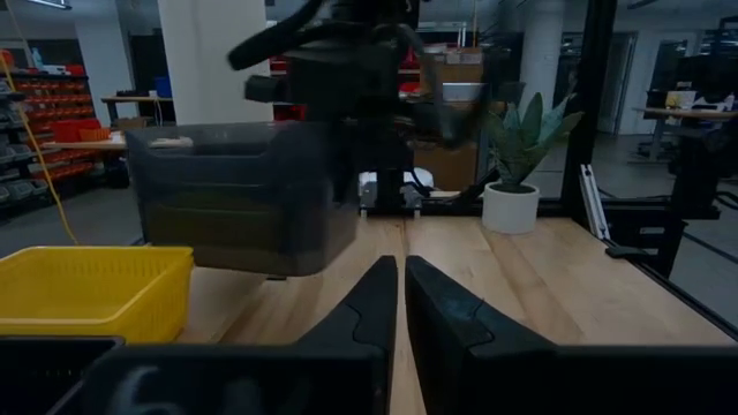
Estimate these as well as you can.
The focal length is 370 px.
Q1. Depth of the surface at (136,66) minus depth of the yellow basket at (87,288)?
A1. ~375.0 centimeters.

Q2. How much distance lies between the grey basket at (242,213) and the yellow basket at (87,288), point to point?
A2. ~17.3 centimeters.

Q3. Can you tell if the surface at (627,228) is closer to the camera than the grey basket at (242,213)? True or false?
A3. False.

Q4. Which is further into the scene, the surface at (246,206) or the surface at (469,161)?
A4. The surface at (469,161).

